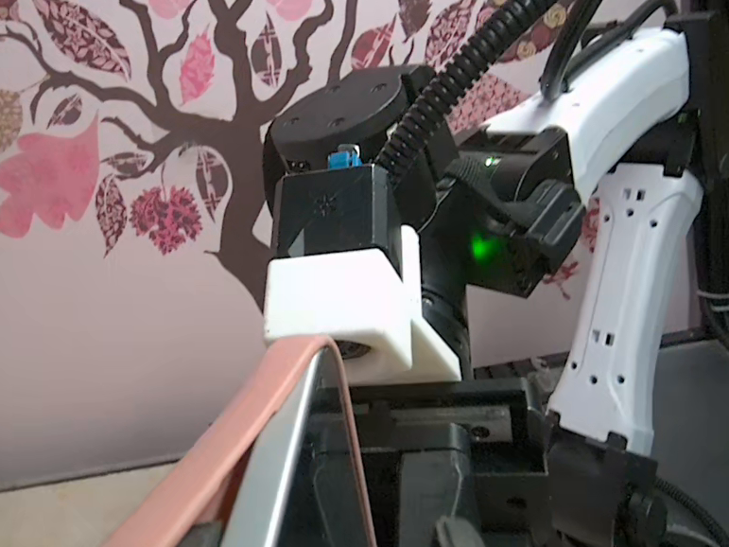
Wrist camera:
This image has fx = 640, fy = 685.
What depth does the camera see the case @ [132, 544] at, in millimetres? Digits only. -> 87
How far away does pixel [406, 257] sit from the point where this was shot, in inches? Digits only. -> 7.3
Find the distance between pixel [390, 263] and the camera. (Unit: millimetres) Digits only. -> 162
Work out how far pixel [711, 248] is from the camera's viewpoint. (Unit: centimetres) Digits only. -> 78.6
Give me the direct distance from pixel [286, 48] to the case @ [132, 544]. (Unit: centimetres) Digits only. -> 65.0
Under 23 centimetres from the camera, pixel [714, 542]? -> No
